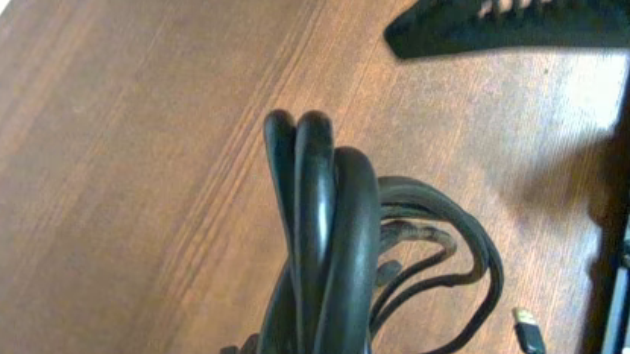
The z-distance from the camera to the surface at [26, 125] is 0.558 m.
The camera sees the surface at [214, 351] at a depth of 0.425 m.
From the lens, the surface at [589, 350] is about 0.379 m away.
The estimated depth of the surface at [460, 331] from the camera is 0.398 m.
In camera coordinates, the surface at [601, 236] has a depth of 0.410 m.
The surface at [14, 190] lies at roughly 0.526 m from the camera.
Looking through the camera, the surface at [84, 196] is about 0.509 m away.
